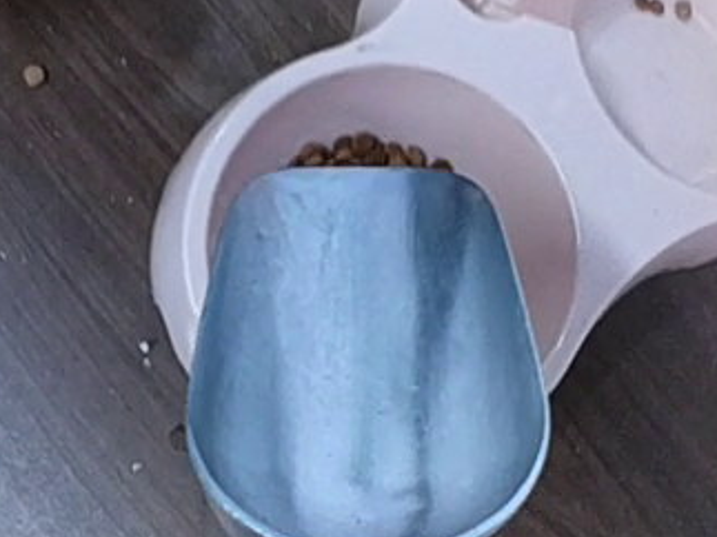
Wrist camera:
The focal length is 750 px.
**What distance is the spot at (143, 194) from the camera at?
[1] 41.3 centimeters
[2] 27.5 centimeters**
[2]

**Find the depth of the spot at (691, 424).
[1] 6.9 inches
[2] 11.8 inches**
[2]

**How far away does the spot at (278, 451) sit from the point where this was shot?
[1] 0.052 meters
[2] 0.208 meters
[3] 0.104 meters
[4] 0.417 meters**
[3]

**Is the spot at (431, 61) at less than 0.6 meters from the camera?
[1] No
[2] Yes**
[2]

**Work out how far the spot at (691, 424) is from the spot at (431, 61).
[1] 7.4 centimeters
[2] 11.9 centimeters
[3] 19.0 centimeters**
[3]

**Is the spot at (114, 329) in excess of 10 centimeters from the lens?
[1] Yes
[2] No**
[1]

